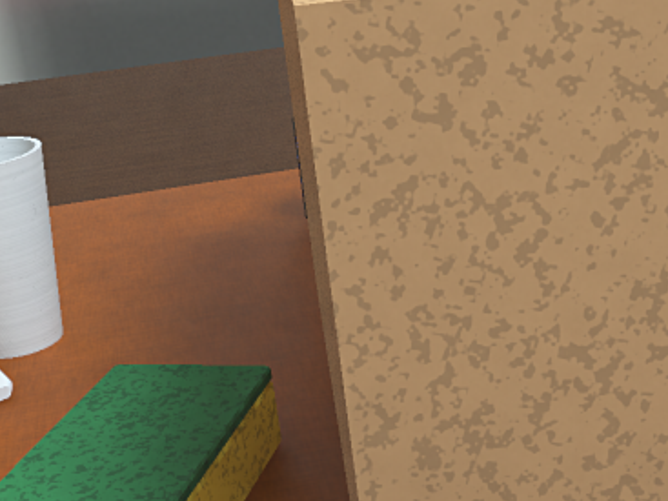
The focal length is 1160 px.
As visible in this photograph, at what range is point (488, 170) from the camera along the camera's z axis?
23.8 centimetres

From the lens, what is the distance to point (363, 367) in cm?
25.1

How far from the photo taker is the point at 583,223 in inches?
9.56

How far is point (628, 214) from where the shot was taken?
24.3 cm

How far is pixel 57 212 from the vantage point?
0.891 m

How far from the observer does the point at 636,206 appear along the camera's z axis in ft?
0.796

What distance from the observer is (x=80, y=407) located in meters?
0.488
